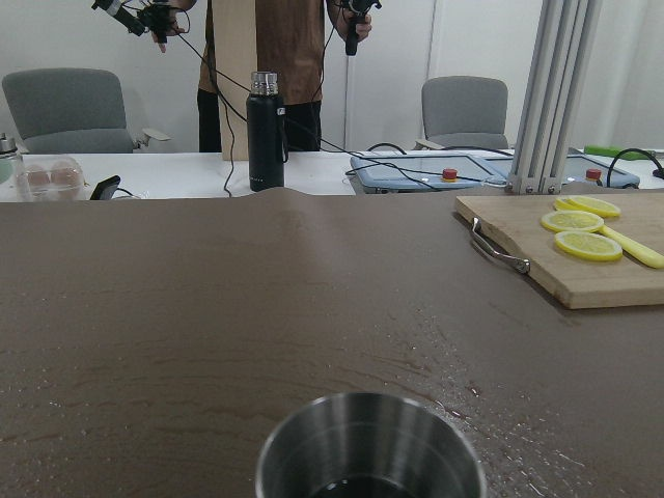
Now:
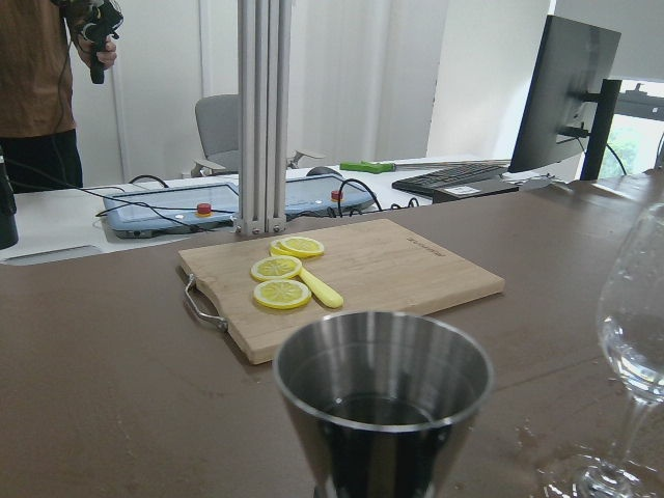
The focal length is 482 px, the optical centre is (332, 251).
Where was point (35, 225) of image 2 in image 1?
[294, 177]
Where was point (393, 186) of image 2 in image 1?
[654, 174]
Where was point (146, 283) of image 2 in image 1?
[428, 222]
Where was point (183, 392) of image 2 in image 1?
[497, 319]
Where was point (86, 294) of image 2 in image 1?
[375, 223]
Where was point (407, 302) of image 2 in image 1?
out of view
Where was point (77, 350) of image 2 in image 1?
[382, 266]
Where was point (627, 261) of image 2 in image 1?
out of view
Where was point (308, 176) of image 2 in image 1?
hidden
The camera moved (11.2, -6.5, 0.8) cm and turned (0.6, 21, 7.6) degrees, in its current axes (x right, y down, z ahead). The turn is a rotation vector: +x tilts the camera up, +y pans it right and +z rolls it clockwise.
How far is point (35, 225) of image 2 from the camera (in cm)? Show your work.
Same point in image 1: (294, 177)
Lens distortion: small
Without the rotation = (294, 177) rotated by (-0.6, -21, -7.6) degrees = (92, 193)
Disparity in x = 92 − 35 = 57 px
Pixels from centre = 92 − 332 = -240 px
Depth = (focal length × move right − pixels from centre × move ahead) / disparity = (482 × 11.2 − (-240) × 0.8) / 57 = (5398.4 − (-192)) / 57 = 5590.4 / 57 = 98.1 cm
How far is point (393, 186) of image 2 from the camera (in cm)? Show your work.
Same point in image 1: (654, 174)
Lens distortion: small
Without the rotation = (654, 174) rotated by (-0.6, -21, -7.6) degrees = (431, 165)
Disparity in x = 431 − 393 = 38 px
Pixels from centre = 431 − 332 = 99 px
Depth = (focal length × move right − pixels from centre × move ahead) / disparity = (482 × 11.2 − 99 × 0.8) / 38 = (5398.4 − 79.2) / 38 = 5319.2 / 38 = 140.0 cm
